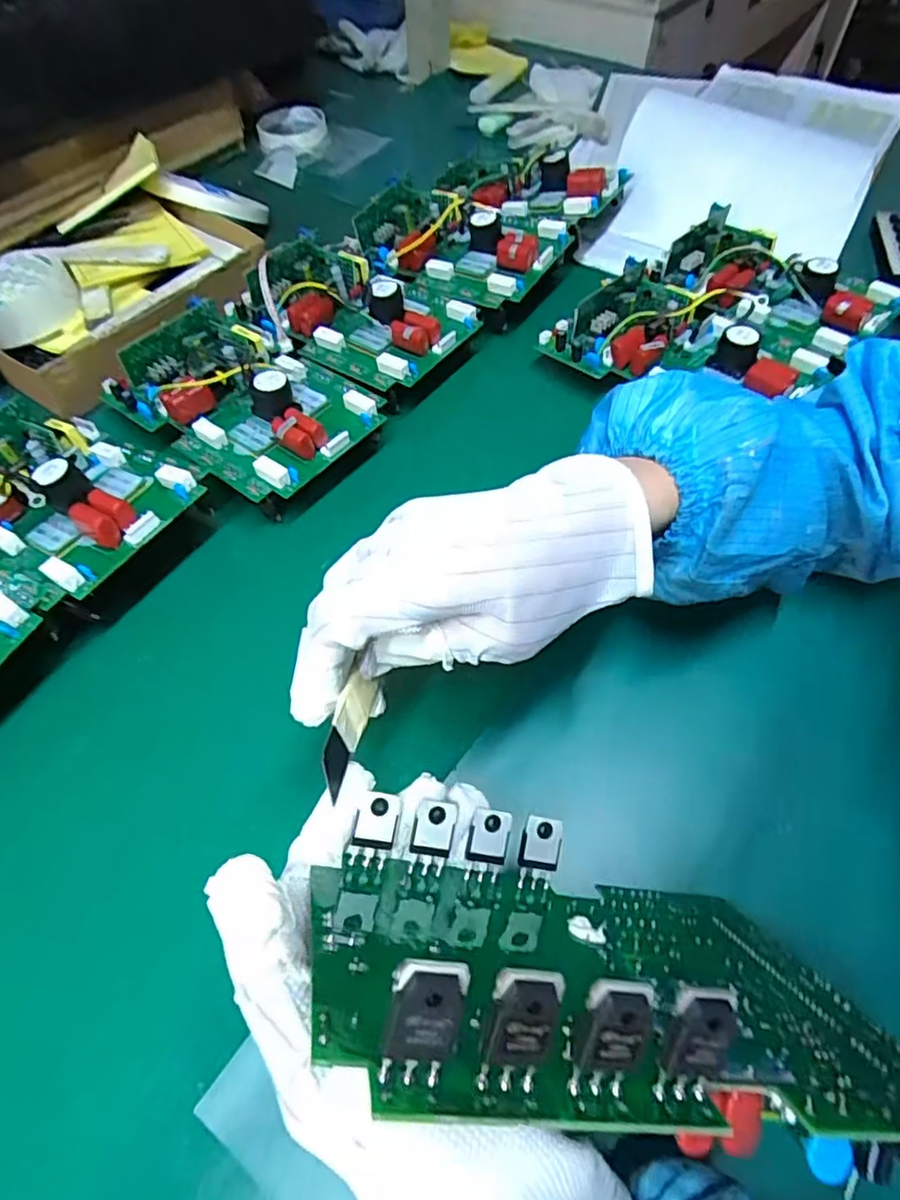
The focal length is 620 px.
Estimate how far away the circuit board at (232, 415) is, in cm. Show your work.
Opposite edges: (139, 340), (334, 466)
Physical size ≈ 15.5 cm
Size in the image = √((334 − 139)² + (466 − 340)²) = 232 px
Depth = focal length × physical size / size in the image = 620 × 15.5 / 232 = 41.4 cm
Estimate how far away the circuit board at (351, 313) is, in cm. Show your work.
Opposite edges: (265, 261), (471, 354)
Physical size ≈ 17.0 cm
Size in the image = √((471 − 265)² + (354 − 261)²) = 226 px
Depth = focal length × physical size / size in the image = 620 × 17.0 / 226 = 46.6 cm
